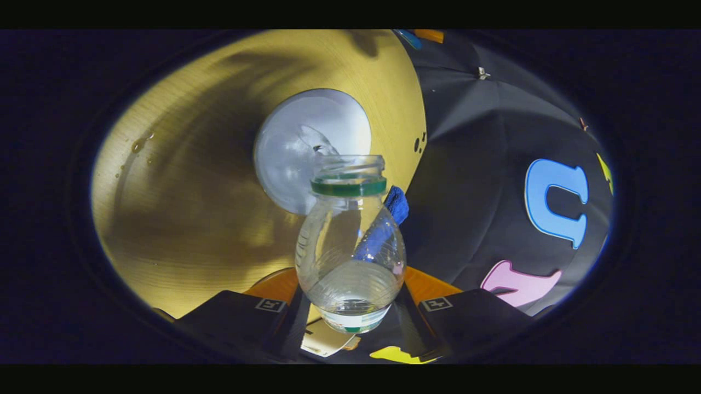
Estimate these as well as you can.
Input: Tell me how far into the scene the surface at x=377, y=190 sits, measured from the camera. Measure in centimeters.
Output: Maybe 8 centimeters.
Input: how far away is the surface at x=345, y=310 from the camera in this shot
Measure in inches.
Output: Close to 4 inches.
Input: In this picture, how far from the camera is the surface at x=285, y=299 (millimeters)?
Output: Depth: 88 millimeters.
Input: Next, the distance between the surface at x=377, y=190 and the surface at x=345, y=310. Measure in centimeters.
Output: About 8 centimeters.
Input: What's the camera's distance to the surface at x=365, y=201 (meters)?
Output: Roughly 0.09 meters from the viewpoint.
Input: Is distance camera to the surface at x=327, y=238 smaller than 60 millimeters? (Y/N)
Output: N
